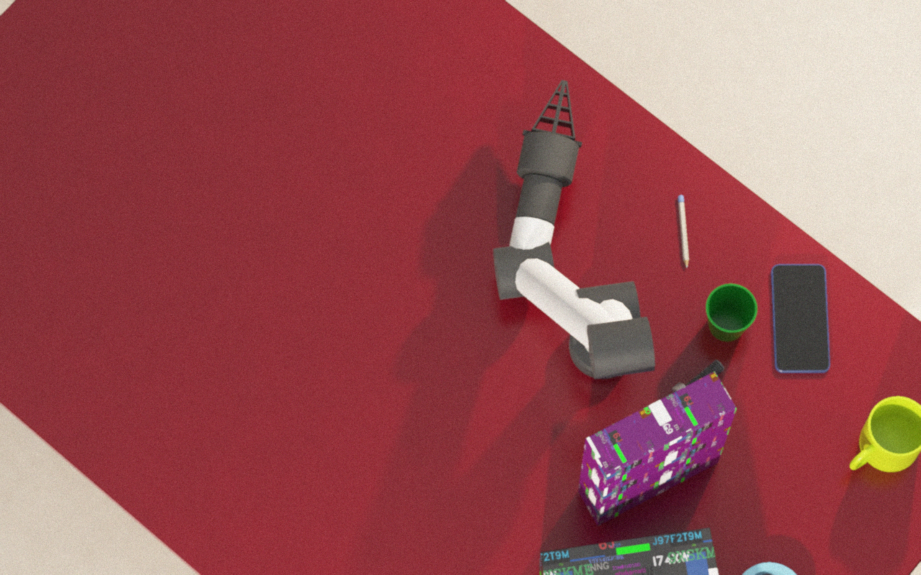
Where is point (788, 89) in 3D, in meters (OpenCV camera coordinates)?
(0.581, -0.352, 4.659)

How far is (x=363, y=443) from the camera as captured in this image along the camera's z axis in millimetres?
3685

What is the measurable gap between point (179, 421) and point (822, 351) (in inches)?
35.92

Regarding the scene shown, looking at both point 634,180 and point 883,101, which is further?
point 883,101

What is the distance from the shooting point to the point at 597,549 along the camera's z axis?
353.4cm

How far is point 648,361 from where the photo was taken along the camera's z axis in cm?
343.3

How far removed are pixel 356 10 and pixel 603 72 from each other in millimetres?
878

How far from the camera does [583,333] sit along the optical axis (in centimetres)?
349.3

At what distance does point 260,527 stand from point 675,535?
57.8 centimetres

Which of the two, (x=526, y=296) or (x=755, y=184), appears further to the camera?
(x=755, y=184)

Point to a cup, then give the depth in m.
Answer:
(730, 311), 3.738 m

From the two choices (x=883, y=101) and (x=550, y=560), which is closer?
(x=550, y=560)

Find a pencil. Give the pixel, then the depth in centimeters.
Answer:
(683, 230), 377.3 centimeters

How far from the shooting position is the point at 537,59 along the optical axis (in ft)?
12.69

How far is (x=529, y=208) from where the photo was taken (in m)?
3.69

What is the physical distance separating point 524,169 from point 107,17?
685 millimetres

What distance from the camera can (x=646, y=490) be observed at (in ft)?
11.79

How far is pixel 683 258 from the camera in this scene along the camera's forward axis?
12.342ft

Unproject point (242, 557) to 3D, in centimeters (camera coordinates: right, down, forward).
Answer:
(-30.1, 37.4, 363.5)
